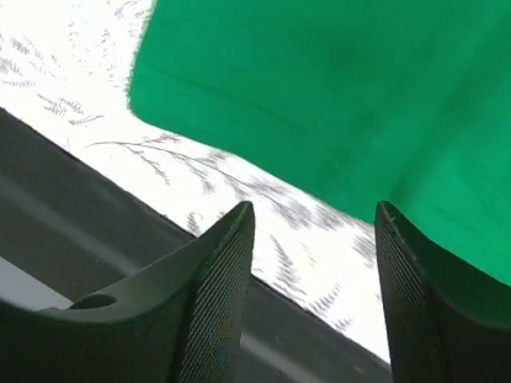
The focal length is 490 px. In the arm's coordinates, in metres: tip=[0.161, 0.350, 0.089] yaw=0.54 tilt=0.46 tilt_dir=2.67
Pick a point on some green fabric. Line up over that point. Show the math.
Green fabric: pixel (461, 37)
Going straight down, the gripper lands at: (356, 121)
Gap right in the picture ≈ 0.038 m
Gap up in the picture ≈ 0.039 m
Picture right, in the arm's axes = (cos(yaw), sin(yaw)) = (cos(0.54), sin(0.54)) = (0.858, 0.514)
Picture up, in the arm's axes = (-sin(yaw), cos(yaw)) = (-0.514, 0.858)
Move = gap right × picture right + gap up × picture up = 0.038 × (0.858, 0.514) + 0.039 × (-0.514, 0.858) = (0.013, 0.053) m
Goal = tip + move = (0.161, 0.350) + (0.013, 0.053) = (0.174, 0.403) m
Length of the move = √(0.013² + 0.053²) = 0.055 m
Lined up to begin with (within 0.02 m)? 0.055 ≥ 0.02, so no
